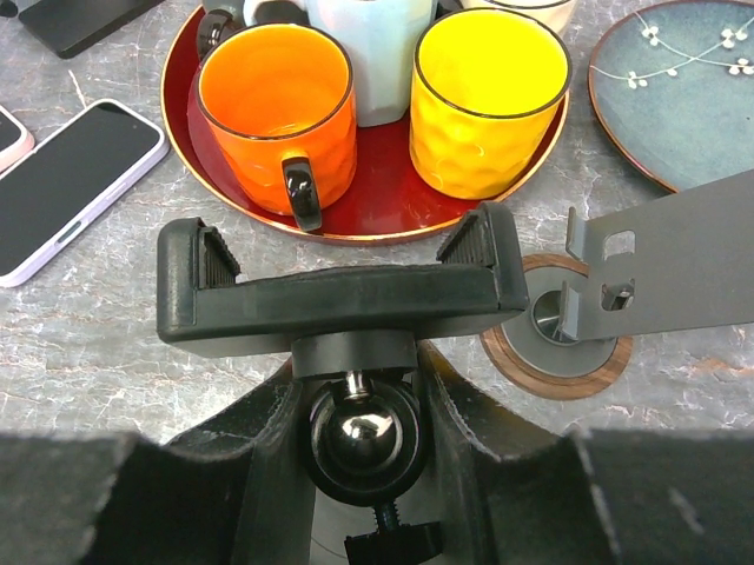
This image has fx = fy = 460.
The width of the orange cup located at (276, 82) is 8.0 cm.
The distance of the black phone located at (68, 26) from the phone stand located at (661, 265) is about 48.1 cm.
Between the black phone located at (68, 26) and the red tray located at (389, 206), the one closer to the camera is the red tray.
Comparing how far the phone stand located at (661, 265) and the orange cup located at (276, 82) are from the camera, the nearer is the phone stand.
